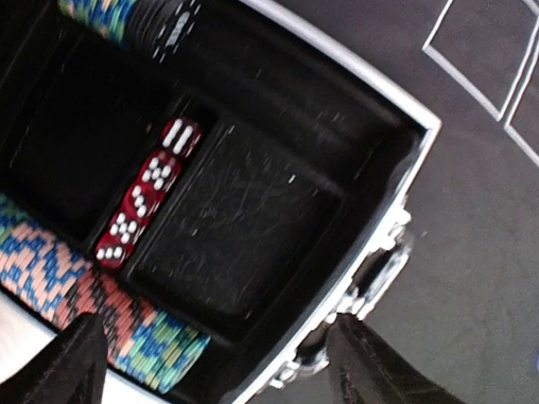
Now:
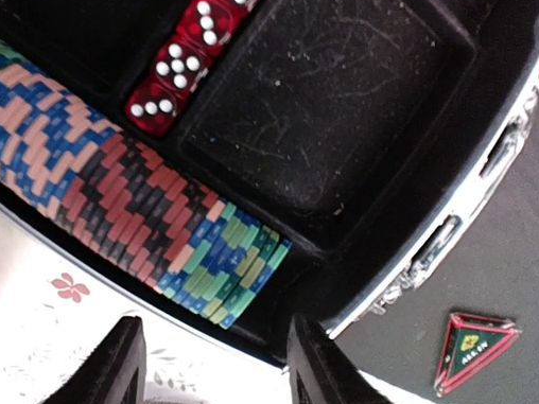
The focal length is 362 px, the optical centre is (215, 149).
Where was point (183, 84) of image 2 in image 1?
[127, 239]
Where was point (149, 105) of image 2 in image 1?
[108, 251]
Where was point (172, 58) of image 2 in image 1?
[120, 223]
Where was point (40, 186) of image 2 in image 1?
[42, 302]
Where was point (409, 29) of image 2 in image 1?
[293, 184]
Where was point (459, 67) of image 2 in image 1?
[333, 211]
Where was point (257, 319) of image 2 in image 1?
[192, 388]
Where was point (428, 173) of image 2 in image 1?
[302, 292]
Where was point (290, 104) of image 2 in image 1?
[204, 246]
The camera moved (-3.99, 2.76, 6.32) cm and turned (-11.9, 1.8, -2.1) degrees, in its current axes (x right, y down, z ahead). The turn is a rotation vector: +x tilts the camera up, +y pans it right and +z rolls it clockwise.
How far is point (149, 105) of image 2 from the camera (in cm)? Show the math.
Same point in image 1: (108, 251)
Lens distortion: too large to triangulate
Depth ≈ 11.6 cm
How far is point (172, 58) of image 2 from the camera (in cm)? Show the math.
Same point in image 1: (120, 223)
Lens distortion: small
Corrected for the turn = (120, 223) rotated by (11.9, -1.8, 2.1) degrees = (108, 143)
Parallax in y = 143 − 58 = 85 px
Pixels from centre = 143 − 149 = -6 px
Depth = (focal length × move down − pixels from centre × move ahead) ÷ parallax = (362 × 2.76 − (-6) × 6.32) ÷ 85 = (999.12 − (-37.92)) ÷ 85 = 1037.04 ÷ 85 = 12.2 cm
